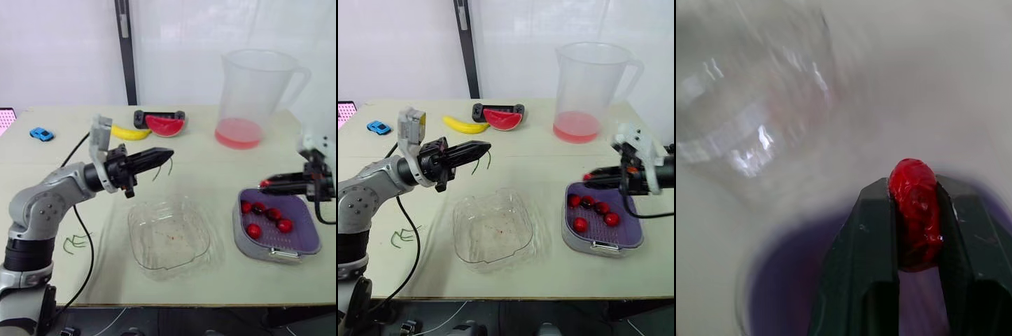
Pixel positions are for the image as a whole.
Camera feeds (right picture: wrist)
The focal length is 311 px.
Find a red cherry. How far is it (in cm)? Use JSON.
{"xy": [916, 207], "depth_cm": 7.5}
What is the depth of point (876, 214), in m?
0.069
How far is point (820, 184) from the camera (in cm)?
25.5
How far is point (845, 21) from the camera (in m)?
0.324
